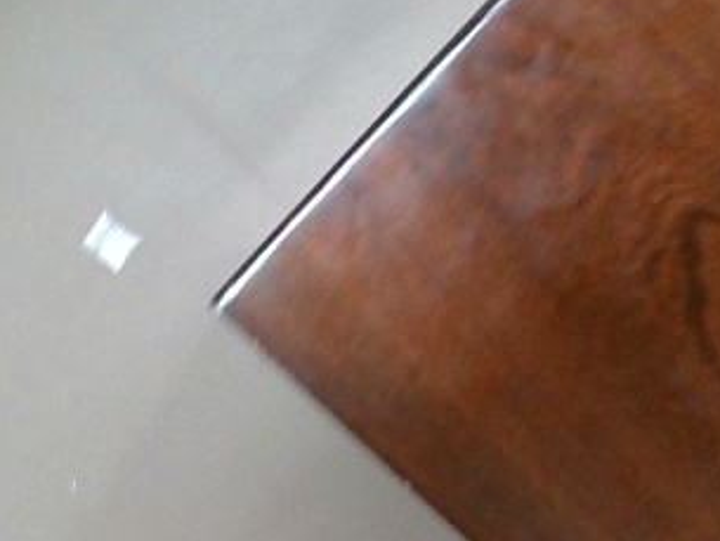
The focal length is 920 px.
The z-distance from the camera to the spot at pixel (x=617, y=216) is fifteen inches.
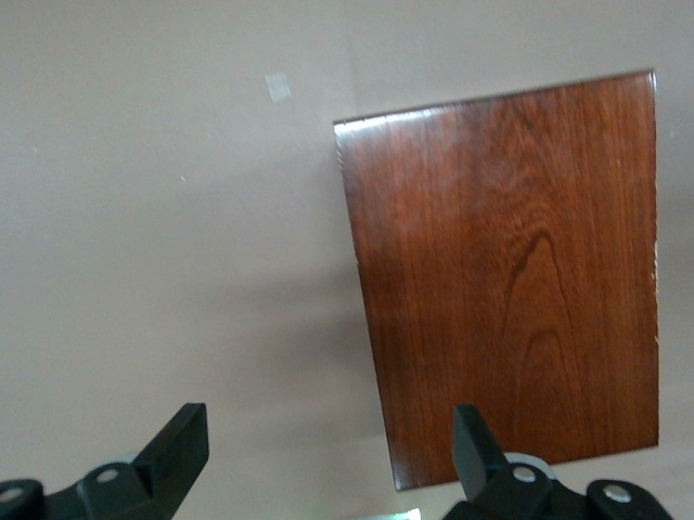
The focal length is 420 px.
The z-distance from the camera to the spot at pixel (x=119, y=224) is twenty-one inches.
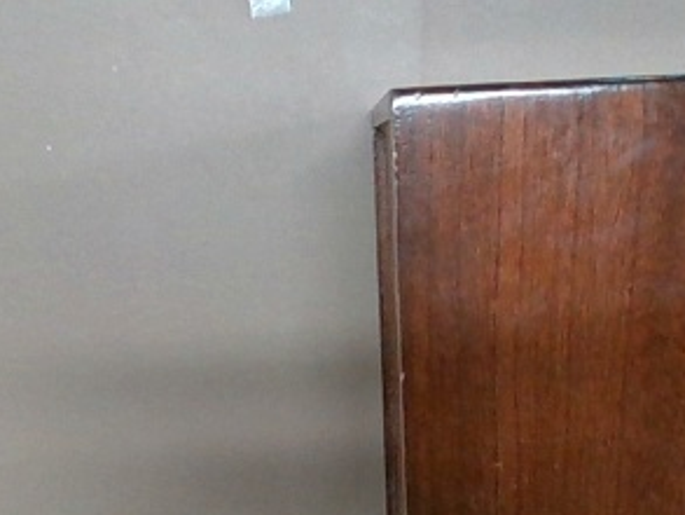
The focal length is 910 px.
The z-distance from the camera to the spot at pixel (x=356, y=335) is twenty-three inches.
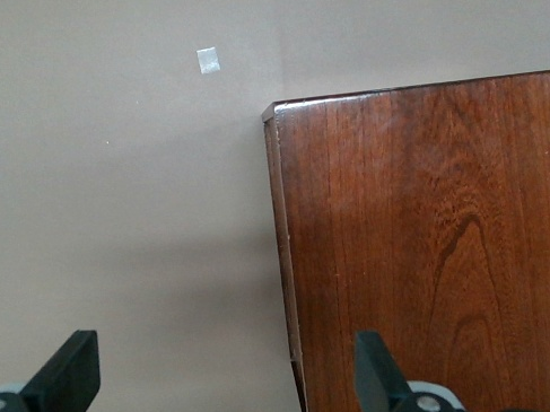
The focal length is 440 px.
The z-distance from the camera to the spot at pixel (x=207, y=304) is twenty-three inches.
